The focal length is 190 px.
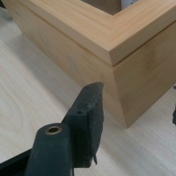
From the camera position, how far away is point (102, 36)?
0.105m

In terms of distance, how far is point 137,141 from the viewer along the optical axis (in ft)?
0.497

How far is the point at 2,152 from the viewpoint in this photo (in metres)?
0.182

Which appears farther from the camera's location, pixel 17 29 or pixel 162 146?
pixel 17 29

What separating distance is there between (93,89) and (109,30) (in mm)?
36

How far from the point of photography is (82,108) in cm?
7.5

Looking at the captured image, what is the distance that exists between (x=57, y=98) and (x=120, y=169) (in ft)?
0.316

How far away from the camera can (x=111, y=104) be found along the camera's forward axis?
0.151m

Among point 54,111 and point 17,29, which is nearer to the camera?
point 54,111

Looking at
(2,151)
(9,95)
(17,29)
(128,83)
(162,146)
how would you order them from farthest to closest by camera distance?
(17,29) > (9,95) > (2,151) > (162,146) > (128,83)

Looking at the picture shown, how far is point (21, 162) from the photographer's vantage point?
66mm

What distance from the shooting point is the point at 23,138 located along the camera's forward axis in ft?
0.608

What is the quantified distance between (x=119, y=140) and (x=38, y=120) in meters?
0.082

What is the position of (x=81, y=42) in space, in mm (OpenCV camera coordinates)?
(-4, -28, 119)

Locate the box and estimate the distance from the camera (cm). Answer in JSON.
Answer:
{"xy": [125, 66], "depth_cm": 11.1}

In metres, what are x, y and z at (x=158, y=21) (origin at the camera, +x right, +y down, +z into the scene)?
(0.041, -0.039, 0.105)

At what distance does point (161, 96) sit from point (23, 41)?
21.1 centimetres

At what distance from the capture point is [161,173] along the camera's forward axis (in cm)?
13.2
